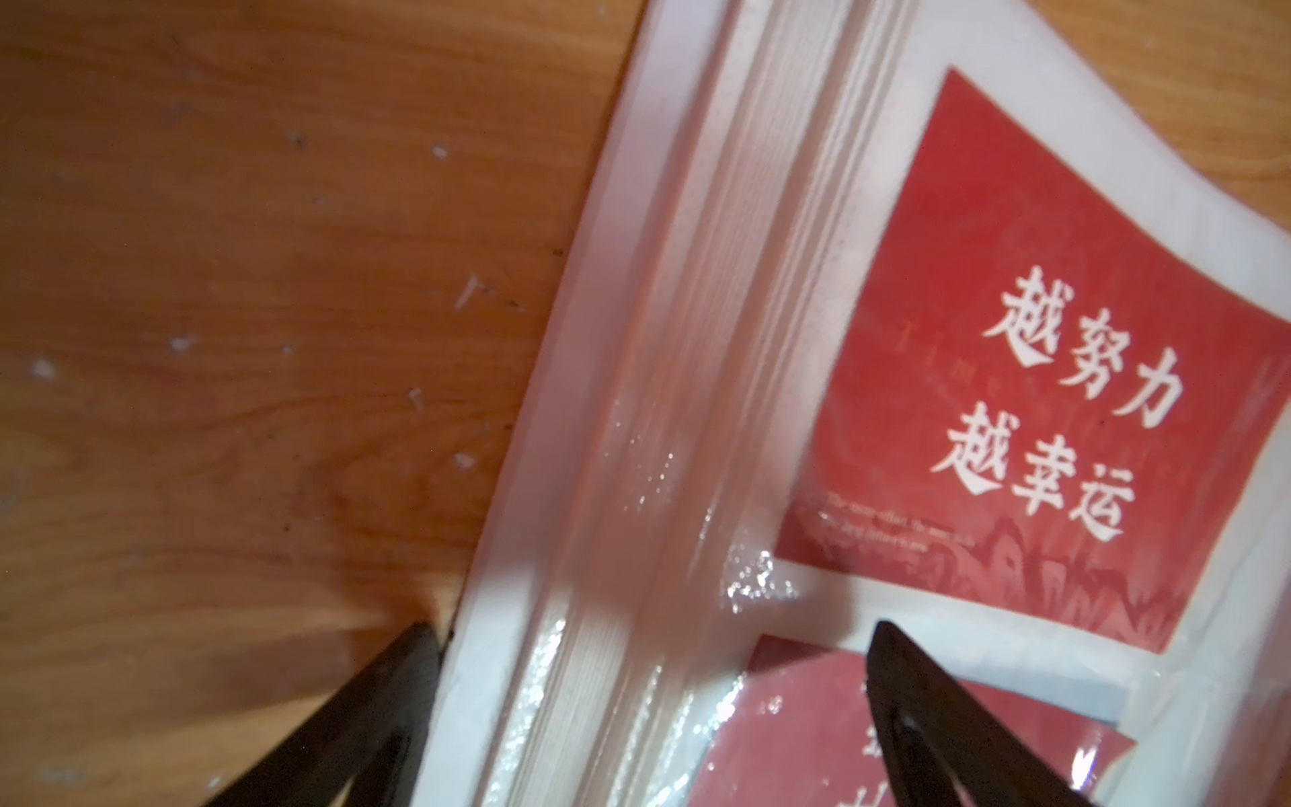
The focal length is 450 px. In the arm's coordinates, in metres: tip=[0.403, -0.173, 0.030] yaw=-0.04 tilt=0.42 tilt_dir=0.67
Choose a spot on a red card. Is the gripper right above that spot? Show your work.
Red card: at (1055, 401)
Where the gripper would land: (638, 630)
Gap right in the picture ≈ 0.099 m
Gap up in the picture ≈ 0.045 m
Picture right, in the arm's axes = (cos(yaw), sin(yaw)) = (cos(-0.04), sin(-0.04)) = (0.999, -0.040)
Picture up, in the arm's axes = (-sin(yaw), cos(yaw)) = (0.040, 0.999)
Move = gap right * picture right + gap up * picture up = 0.099 * (0.999, -0.040) + 0.045 * (0.040, 0.999) = (0.101, 0.041) m
Goal = tip + move = (0.403, -0.173) + (0.101, 0.041) = (0.504, -0.132) m
Length of the move = sqrt(0.101^2 + 0.041^2) = 0.109 m
Lined up (within 0.02 m)? 0.109 >= 0.02, so no
